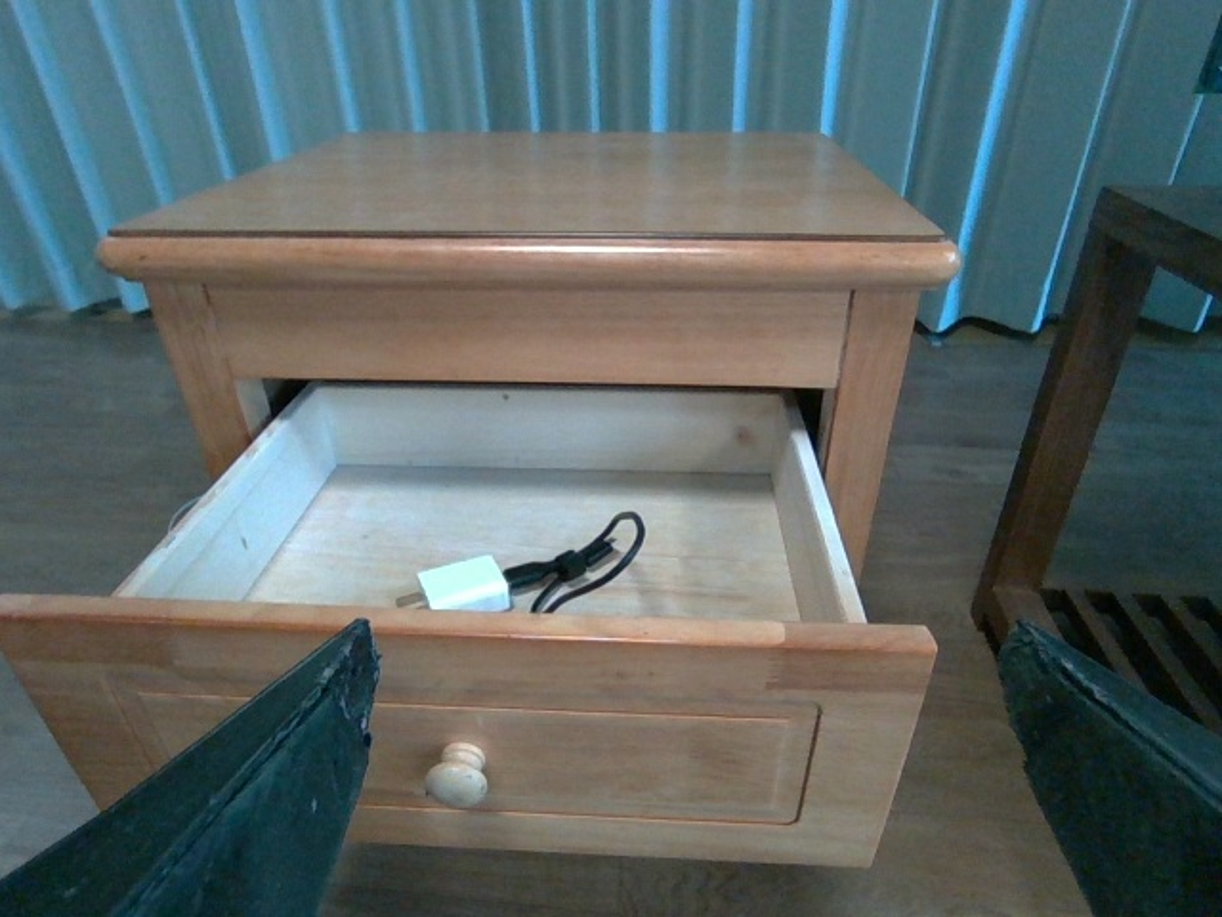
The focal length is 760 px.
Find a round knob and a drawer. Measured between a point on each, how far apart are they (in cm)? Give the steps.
Round knob: at (455, 782), depth ~ 30.6 cm
Drawer: at (715, 707), depth ~ 30.1 cm
Offset in the image plane ~ 10.9 cm
Depth offset = 30.6 - 30.1 = 0.5 cm
Straight-line distance = sqrt(offset in the image plane**2 + depth offset**2) = sqrt(10.9**2 + 0.5**2) = 10.9 cm
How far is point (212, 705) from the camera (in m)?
0.32
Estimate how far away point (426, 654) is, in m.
0.29
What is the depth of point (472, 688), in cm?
30.2
